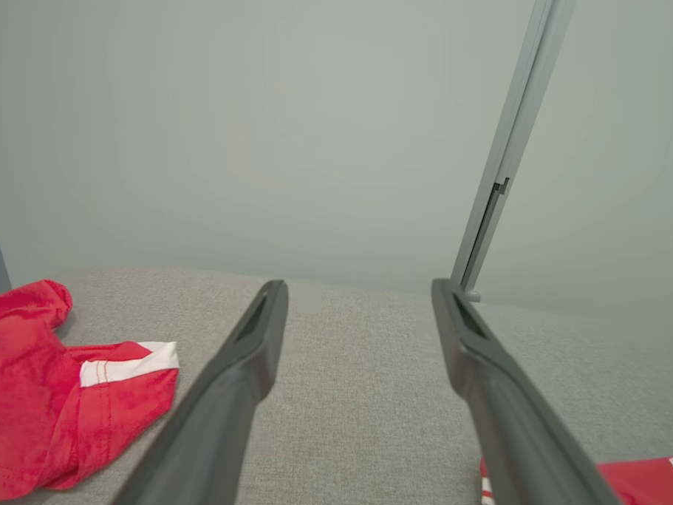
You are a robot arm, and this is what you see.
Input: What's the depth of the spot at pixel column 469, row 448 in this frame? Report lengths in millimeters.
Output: approx. 265 millimeters
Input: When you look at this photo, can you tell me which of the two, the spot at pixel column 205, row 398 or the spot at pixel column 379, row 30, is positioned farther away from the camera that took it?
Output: the spot at pixel column 379, row 30
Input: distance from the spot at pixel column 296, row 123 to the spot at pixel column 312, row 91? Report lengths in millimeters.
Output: approx. 62 millimeters
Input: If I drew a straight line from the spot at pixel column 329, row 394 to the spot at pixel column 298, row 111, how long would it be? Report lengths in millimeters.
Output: approx. 515 millimeters
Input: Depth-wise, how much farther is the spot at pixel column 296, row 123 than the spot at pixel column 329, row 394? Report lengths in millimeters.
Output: approx. 361 millimeters
